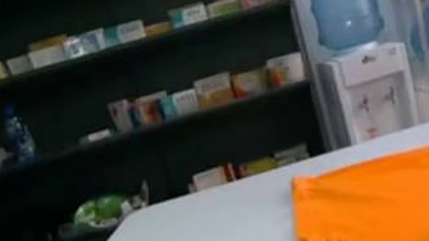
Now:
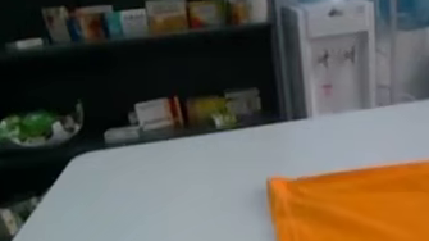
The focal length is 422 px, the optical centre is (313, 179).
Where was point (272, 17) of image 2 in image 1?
[309, 74]
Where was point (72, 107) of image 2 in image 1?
[138, 187]
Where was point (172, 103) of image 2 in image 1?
[226, 169]
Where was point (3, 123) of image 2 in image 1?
[80, 209]
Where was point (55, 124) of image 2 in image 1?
[124, 204]
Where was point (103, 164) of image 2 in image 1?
[154, 215]
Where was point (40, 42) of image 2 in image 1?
[107, 133]
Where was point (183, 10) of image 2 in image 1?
[228, 83]
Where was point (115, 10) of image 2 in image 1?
[169, 94]
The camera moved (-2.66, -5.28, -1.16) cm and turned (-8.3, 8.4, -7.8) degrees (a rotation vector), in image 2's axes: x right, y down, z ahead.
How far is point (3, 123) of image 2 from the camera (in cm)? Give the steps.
In image 1: (80, 209)
Lens distortion: too large to triangulate
Depth by eye ≈ 155.0 cm
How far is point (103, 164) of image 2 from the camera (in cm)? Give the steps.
In image 1: (154, 215)
Lens distortion: small
Without the rotation = (154, 215) rotated by (8.3, -8.4, 7.8) degrees = (79, 126)
Disparity in y = 126 - 164 = -38 px
Pixels from centre = 126 - 179 = -53 px
Depth = (focal length × move down - pixels from centre × move ahead) / disparity = (422 × (-5.28) - (-53) × (-1.16)) / (-38) = (-2228.16 - 61.48) / (-38) = -2289.64 / (-38) = 60.3 cm
